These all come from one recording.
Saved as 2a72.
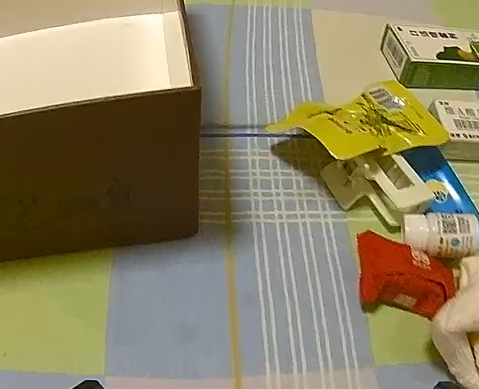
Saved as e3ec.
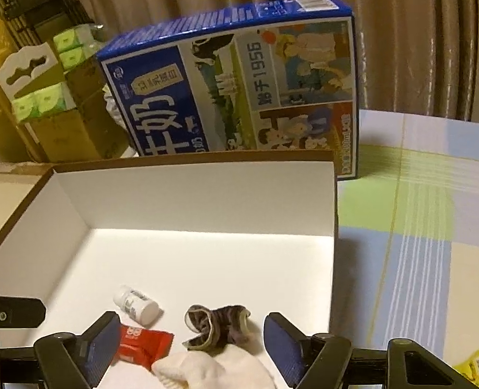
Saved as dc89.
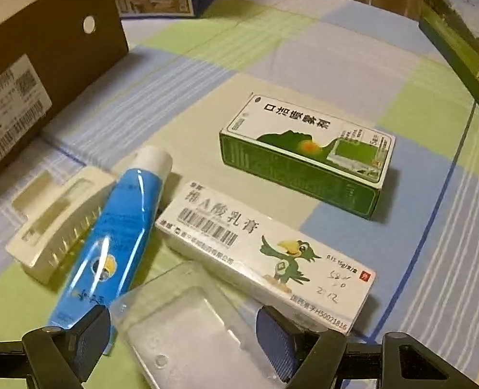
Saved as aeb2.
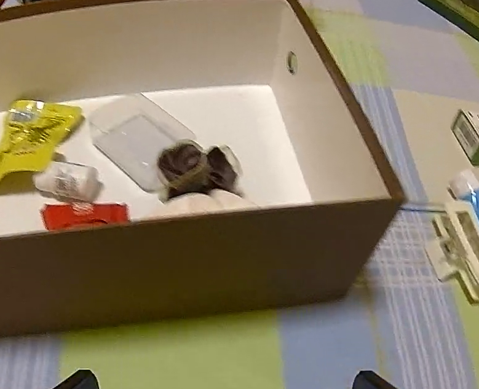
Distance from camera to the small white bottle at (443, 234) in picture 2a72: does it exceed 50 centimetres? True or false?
false
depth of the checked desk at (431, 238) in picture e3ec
37.0 centimetres.
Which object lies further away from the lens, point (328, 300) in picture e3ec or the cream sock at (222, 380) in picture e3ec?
The more distant is point (328, 300) in picture e3ec.
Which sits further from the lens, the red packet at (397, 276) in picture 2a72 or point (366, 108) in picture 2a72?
Point (366, 108) in picture 2a72 is deeper.
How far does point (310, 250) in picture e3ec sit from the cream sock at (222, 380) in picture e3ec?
Roughly 18.2 centimetres in a straight line.
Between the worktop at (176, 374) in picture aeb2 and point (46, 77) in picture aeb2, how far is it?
My estimate is 30.2 centimetres.
